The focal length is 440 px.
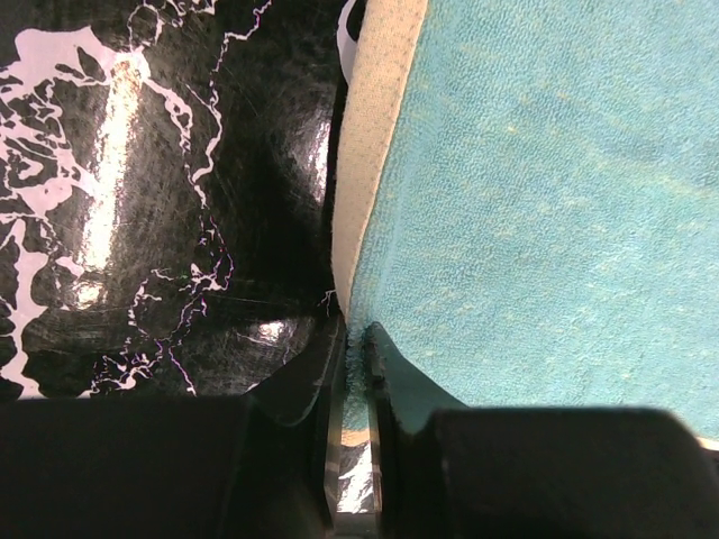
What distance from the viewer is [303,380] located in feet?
0.298

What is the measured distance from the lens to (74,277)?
0.131 m

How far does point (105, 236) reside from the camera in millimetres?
129

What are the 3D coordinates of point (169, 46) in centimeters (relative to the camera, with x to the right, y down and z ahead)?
(-5.1, -6.0, 11.5)

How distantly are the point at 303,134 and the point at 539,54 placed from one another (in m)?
0.079

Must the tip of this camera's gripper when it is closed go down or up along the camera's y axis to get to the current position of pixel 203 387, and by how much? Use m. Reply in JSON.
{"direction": "down", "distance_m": 0.022}

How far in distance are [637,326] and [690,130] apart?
8.5 centimetres

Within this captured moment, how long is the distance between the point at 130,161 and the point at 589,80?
147 millimetres

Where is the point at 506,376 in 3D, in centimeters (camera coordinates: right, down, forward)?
(6.2, 4.4, 18.7)

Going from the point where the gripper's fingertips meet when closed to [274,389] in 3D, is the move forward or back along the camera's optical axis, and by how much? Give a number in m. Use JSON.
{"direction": "back", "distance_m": 0.064}

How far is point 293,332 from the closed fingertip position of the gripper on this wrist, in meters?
0.024

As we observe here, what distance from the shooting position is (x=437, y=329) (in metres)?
0.167

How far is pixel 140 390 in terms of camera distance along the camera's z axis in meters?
0.151

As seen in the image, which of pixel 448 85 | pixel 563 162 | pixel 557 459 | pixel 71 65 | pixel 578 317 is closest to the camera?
pixel 557 459

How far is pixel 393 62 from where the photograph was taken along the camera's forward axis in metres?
0.124

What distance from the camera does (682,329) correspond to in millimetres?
208

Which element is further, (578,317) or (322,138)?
(578,317)

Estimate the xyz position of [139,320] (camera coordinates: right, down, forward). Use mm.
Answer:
(-72, 15, 141)

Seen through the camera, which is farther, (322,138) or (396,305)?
(396,305)

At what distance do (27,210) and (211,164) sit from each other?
52mm

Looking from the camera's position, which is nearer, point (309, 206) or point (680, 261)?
point (309, 206)

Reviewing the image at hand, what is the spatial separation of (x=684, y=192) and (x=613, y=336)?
6.7 centimetres

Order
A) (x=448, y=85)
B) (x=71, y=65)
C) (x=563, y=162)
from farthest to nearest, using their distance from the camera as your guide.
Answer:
(x=563, y=162) > (x=448, y=85) > (x=71, y=65)

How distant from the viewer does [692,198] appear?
0.178m

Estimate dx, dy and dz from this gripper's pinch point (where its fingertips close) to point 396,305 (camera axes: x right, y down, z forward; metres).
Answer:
(0.014, -0.008, 0.008)

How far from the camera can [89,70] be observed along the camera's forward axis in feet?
0.368

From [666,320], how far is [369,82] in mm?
178
